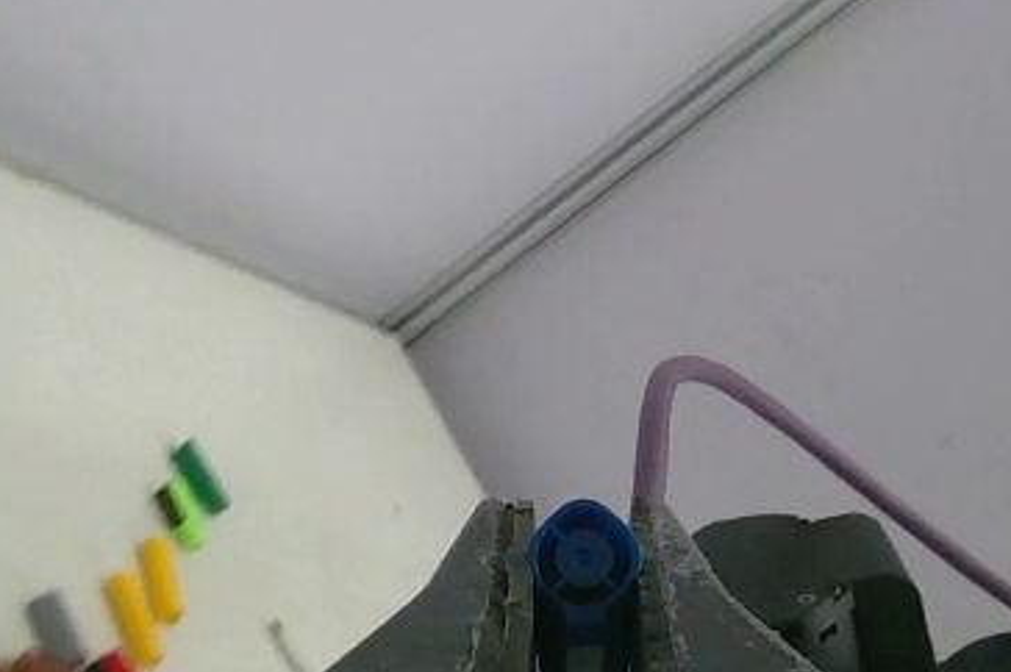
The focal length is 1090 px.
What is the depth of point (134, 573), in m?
0.468
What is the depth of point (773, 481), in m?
0.870
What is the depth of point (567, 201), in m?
0.957
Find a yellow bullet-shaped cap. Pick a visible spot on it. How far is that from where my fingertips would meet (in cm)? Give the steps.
Where the fingertips would meet: pixel (591, 526), depth ~ 14.9 cm
Yellow bullet-shaped cap: pixel (123, 590), depth ~ 45.9 cm
Ahead = object depth - fingertip depth = 45.9 - 14.9 = 31.0 cm
Right of the fingertips ~ -19.8 cm
Down from the fingertips ~ 6.5 cm
Distance = sqrt(ahead**2 + right**2 + down**2) = sqrt(31.0**2 + (-19.8)**2 + 6.5**2) = 37.4 cm
